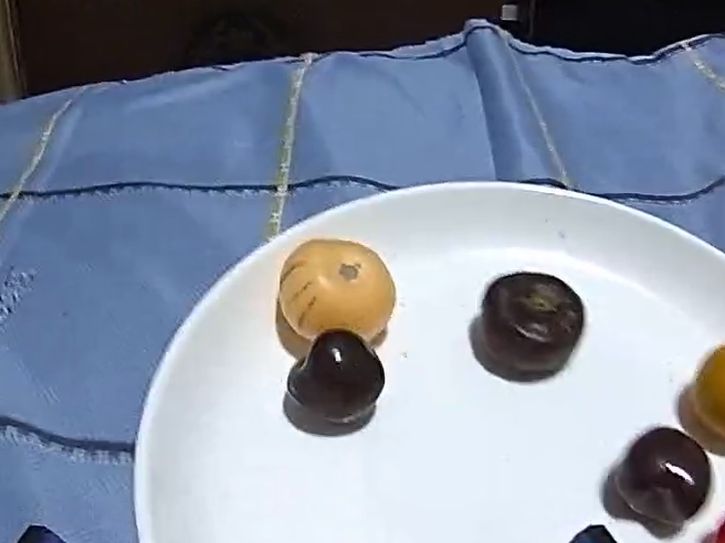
The answer for where the tan fruit near (337, 291) is vertically in the image relative to the white plate near (437, 468) is up.
Vertical direction in the photo, the white plate near (437, 468) to the dark round fruit near (337, 380): up.
